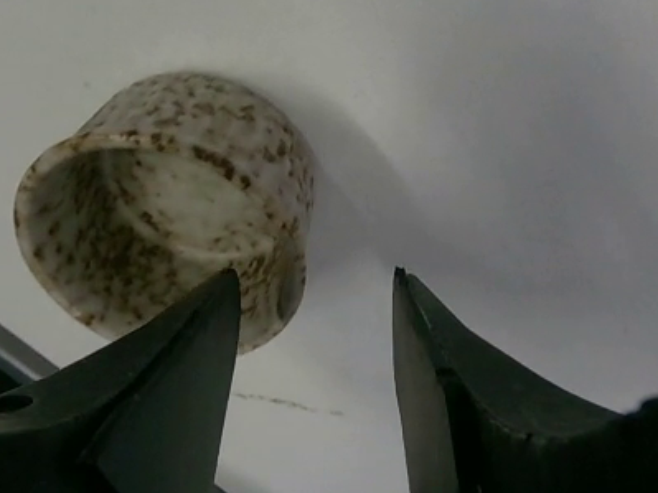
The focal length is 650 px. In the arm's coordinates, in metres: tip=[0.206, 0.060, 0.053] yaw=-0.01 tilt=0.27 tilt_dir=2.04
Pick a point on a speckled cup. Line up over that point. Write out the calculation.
Speckled cup: at (182, 183)
Where the gripper would land: (338, 184)
Offset right in the picture ~ -0.043 m
Offset up in the picture ~ 0.001 m
Picture right, in the arm's axes = (cos(yaw), sin(yaw)) = (cos(-0.01), sin(-0.01)) = (1.000, -0.010)
Picture up, in the arm's axes = (-sin(yaw), cos(yaw)) = (0.010, 1.000)
Move = offset right * picture right + offset up * picture up = -0.043 * (1.000, -0.010) + 0.001 * (0.010, 1.000) = (-0.043, 0.001) m
Goal = tip + move = (0.206, 0.060) + (-0.043, 0.001) = (0.163, 0.061) m
Length of the move = sqrt((-0.043)**2 + 0.001**2) = 0.043 m
Lined up to begin with (within 0.02 m)? 0.043 >= 0.02, so no
